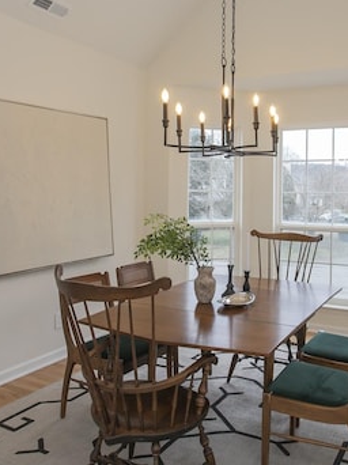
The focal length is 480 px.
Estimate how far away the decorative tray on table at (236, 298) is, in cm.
282.8
